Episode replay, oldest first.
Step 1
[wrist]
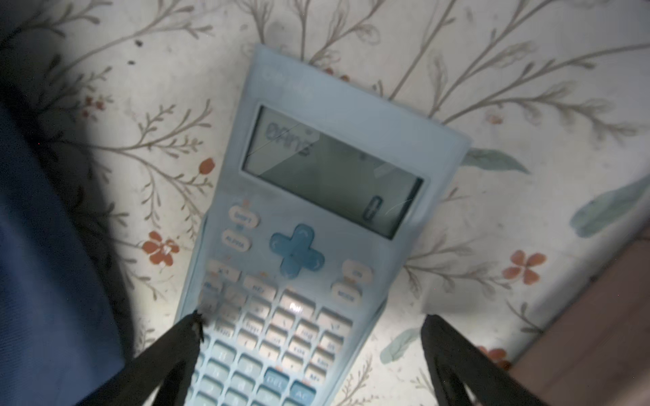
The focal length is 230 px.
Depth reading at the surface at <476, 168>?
8.7 cm
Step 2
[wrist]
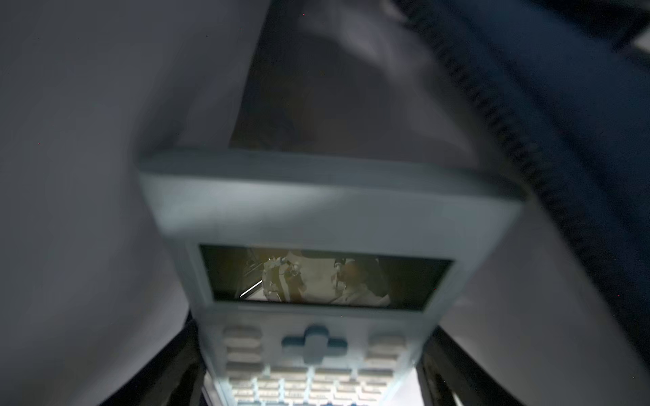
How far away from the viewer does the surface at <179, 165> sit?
5.1 cm
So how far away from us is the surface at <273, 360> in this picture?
8.0 cm
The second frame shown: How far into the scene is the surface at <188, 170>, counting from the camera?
5.1 cm
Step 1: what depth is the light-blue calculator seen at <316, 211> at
8.4 cm
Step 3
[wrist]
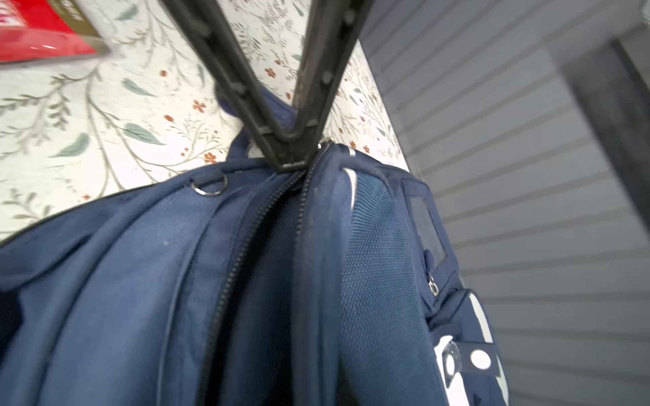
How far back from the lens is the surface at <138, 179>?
18.8 cm
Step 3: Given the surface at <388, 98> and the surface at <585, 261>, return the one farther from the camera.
the surface at <388, 98>
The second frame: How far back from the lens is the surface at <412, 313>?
7.1 cm
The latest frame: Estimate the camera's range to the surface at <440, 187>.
52.9 cm
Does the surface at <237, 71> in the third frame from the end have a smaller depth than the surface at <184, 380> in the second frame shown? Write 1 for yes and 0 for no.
0
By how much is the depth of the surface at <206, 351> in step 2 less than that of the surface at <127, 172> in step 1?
2.9 cm
